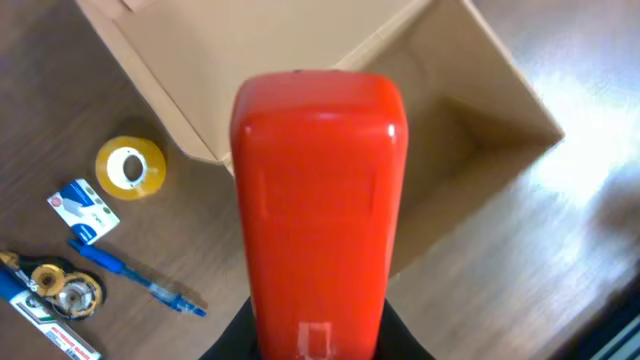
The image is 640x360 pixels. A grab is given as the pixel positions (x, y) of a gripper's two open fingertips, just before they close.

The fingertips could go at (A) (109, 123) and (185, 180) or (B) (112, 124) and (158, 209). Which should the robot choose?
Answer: B

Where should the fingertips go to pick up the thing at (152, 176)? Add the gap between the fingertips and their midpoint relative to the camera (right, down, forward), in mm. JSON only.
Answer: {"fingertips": [[130, 125], [141, 209]], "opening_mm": 77, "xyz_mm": [-170, -12, 298]}

